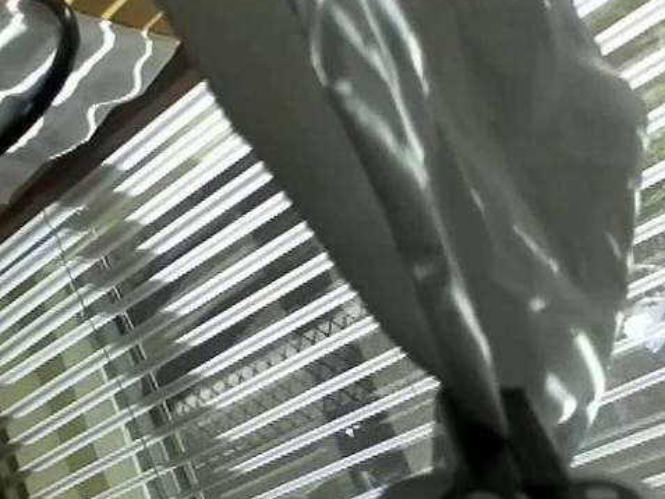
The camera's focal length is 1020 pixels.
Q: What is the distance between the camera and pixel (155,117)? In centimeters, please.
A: about 62.4cm
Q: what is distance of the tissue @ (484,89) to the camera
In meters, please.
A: about 0.166m
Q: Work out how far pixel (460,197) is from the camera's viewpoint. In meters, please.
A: about 0.155m
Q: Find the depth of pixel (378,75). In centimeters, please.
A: about 15.3cm
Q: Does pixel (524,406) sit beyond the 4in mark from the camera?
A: yes
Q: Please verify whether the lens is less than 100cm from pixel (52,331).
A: yes
